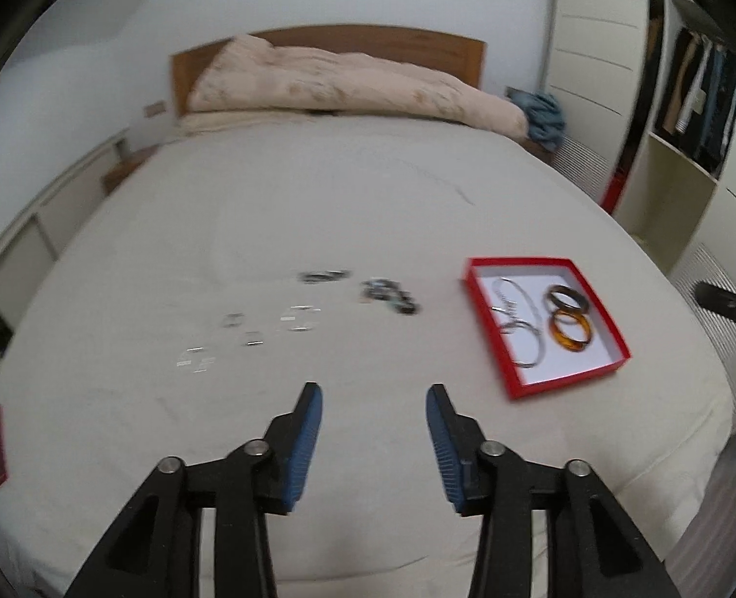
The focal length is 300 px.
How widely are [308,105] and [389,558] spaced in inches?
57.07

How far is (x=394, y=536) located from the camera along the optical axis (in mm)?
199

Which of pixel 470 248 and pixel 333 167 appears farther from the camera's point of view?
pixel 333 167

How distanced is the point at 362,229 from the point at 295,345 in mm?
255

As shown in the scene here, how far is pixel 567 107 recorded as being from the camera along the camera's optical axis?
4.070 ft

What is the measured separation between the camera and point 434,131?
3.461 ft

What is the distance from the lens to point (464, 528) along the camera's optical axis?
20.1cm

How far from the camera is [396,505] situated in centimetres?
22.0

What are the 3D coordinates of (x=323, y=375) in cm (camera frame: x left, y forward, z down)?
(4.9, 31.3, 8.2)

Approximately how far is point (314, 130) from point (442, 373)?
3.428 feet

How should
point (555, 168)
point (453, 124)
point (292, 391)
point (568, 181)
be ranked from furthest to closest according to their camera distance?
point (555, 168)
point (453, 124)
point (568, 181)
point (292, 391)

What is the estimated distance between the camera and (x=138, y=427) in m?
0.245

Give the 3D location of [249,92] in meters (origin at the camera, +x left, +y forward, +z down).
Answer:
(0.534, 1.035, -0.933)

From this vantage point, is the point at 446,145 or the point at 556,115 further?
the point at 556,115

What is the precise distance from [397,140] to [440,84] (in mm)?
582

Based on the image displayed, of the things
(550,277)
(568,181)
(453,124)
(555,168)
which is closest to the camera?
(550,277)

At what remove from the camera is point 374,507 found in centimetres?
21.8

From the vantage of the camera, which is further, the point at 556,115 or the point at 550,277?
the point at 556,115

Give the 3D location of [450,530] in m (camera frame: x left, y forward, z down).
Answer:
(-0.073, 0.201, 0.205)

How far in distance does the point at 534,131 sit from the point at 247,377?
6.210ft

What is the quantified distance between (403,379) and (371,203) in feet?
1.263

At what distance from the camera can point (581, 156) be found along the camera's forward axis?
1270 mm

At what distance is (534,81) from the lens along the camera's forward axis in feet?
4.572
